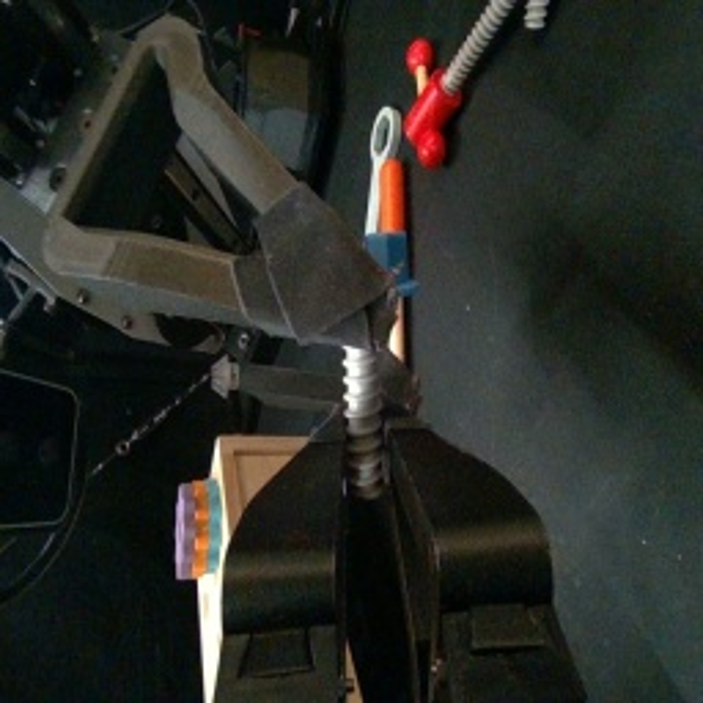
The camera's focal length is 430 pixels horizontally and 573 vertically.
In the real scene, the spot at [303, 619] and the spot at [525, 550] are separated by 3.8 cm, point to point.
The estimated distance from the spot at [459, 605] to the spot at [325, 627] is 2.2 cm.
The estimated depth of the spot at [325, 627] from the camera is 7.0 cm.
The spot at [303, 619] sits 6.9 cm from the camera.
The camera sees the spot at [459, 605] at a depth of 7.0 cm.
